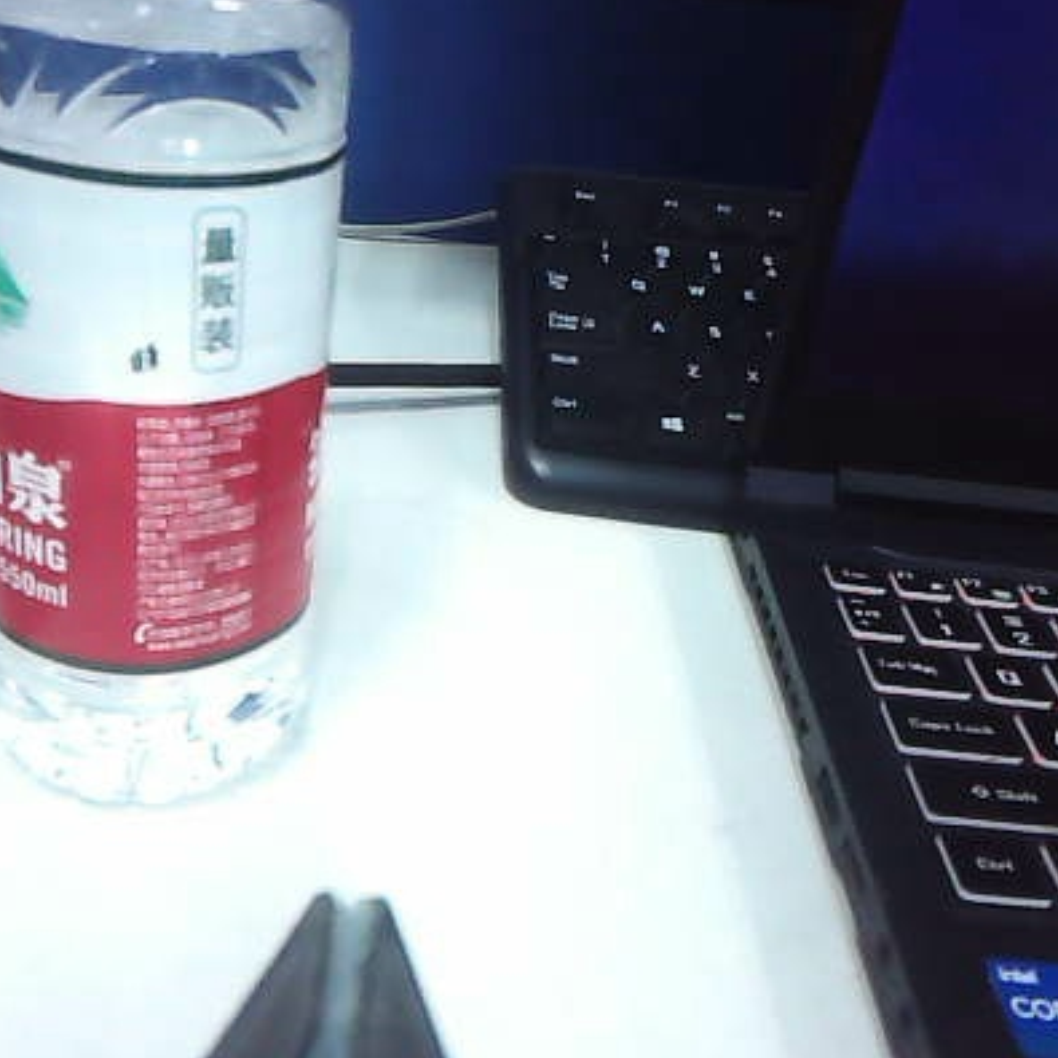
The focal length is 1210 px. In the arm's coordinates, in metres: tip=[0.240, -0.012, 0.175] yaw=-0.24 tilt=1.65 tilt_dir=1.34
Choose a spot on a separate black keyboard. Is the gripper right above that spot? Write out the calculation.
Separate black keyboard: at (660, 338)
Spot straight below the gripper: below the image
Error right in the image ~ 0.072 m
Error up in the image ~ 0.291 m
Image right, in the arm's axes = (cos(yaw), sin(yaw)) = (cos(-0.24), sin(-0.24)) = (0.971, -0.238)
Image up, in the arm's axes = (-sin(yaw), cos(yaw)) = (0.238, 0.971)
Move = error right * image right + error up * image up = 0.072 * (0.971, -0.238) + 0.291 * (0.238, 0.971) = (0.139, 0.265) m
Target = tip + move = (0.240, -0.012) + (0.139, 0.265) = (0.379, 0.253) m
Length of the move = sqrt(0.139**2 + 0.265**2) = 0.299 m
Lined up (within 0.02 m)? 0.299 >= 0.02, so no
